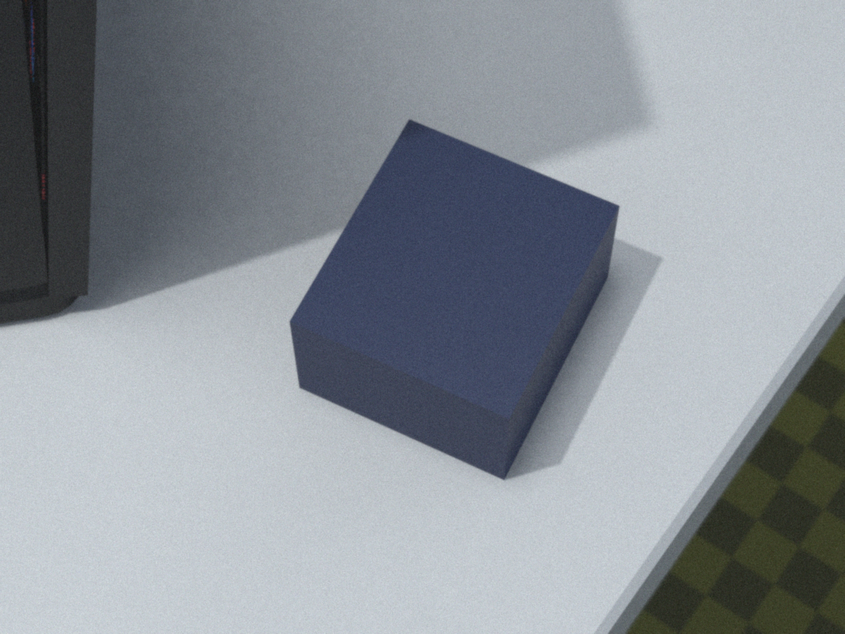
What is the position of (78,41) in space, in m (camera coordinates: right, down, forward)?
(-0.058, -0.046, 0.319)

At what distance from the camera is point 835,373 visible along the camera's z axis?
1307 mm

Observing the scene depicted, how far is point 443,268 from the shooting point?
37.2 centimetres

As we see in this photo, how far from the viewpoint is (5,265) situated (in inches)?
15.50

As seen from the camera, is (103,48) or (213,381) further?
(103,48)

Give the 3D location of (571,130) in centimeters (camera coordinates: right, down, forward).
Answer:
(3.3, -4.1, 42.2)

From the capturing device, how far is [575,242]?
0.374 meters

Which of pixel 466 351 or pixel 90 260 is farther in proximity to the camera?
pixel 90 260

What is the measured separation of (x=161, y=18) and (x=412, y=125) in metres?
0.082

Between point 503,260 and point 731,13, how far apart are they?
0.103 m

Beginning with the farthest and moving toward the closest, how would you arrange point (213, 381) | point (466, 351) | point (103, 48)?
point (103, 48), point (213, 381), point (466, 351)

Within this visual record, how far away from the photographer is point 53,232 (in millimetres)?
371

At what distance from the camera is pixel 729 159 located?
1.373 ft

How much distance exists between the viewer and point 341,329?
1.201 feet

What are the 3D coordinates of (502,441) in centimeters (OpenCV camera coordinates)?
(1.5, 2.4, 36.7)

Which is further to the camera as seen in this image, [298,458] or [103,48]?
[103,48]

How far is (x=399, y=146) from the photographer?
38.5 centimetres

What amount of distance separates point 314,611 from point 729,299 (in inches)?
4.34

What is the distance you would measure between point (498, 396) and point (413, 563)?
0.041 meters

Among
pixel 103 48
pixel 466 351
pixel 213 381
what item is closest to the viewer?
pixel 466 351

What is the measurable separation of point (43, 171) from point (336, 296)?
62mm

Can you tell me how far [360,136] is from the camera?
422 millimetres
